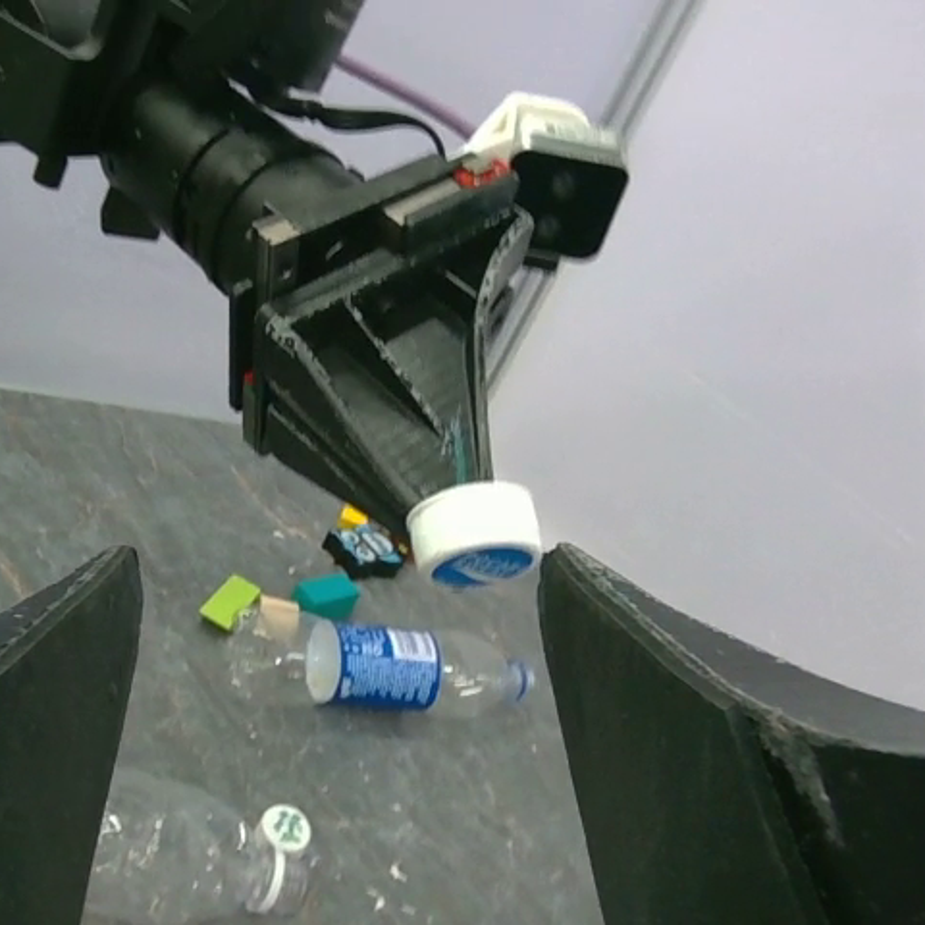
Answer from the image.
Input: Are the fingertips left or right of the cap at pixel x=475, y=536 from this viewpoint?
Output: Left
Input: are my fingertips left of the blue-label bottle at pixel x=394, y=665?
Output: Yes
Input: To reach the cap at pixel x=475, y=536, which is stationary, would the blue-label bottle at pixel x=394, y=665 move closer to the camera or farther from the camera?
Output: Closer
